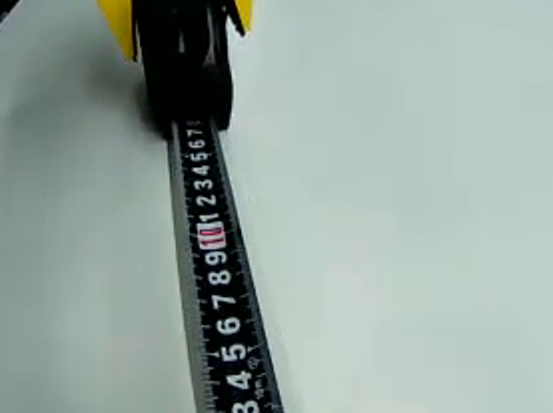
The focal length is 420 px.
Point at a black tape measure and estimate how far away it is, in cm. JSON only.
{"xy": [236, 384], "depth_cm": 12.8}
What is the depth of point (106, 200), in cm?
19.8
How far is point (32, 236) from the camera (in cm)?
18.5
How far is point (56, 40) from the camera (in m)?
0.325
